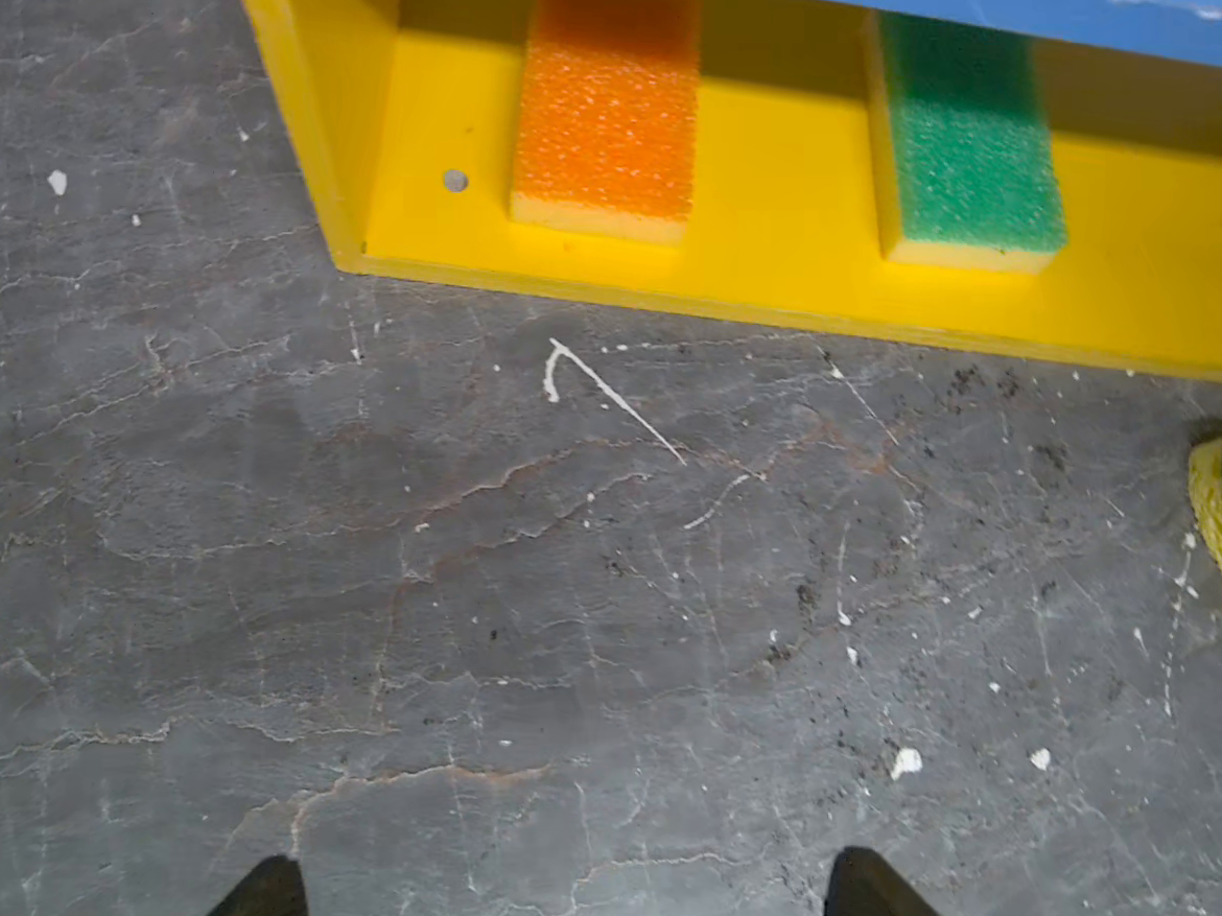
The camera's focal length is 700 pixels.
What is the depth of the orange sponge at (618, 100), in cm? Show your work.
Actual size: about 6.8 cm
Endpoints: (521, 90), (695, 108)
Size in pixels = sqrt((695 - 521)^2 + (108 - 90)^2) = 175 px
Distance from the camera = focal length * actual size / size in pixels = 700 * 6.8 / 175 = 27.2 cm
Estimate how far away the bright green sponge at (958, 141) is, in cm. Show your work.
Actual size: about 7.2 cm
Endpoints: (873, 147), (1048, 135)
Size in pixels = sqrt((1048 - 873)^2 + (147 - 135)^2) = 175 px
Distance from the camera = focal length * actual size / size in pixels = 700 * 7.2 / 175 = 28.8 cm
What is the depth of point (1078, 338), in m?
0.292
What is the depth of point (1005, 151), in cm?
28.6
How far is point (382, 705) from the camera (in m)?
0.237
